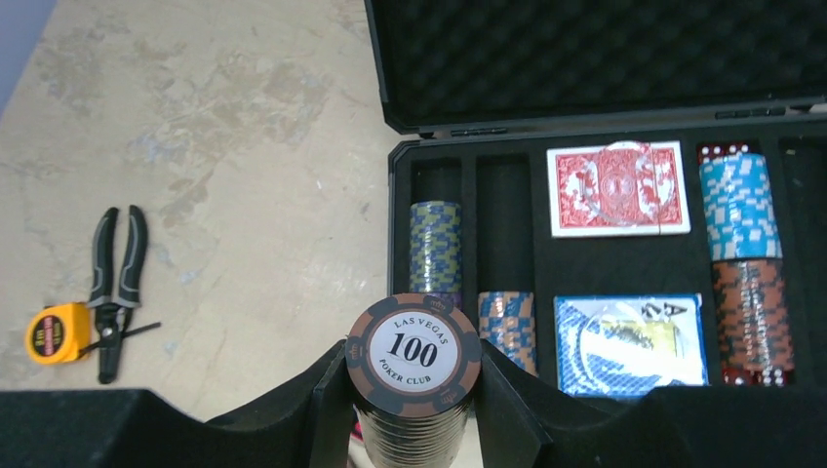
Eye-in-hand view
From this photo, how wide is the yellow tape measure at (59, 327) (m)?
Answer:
It's about 0.061 m across.
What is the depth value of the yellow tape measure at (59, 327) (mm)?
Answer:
411 mm from the camera.
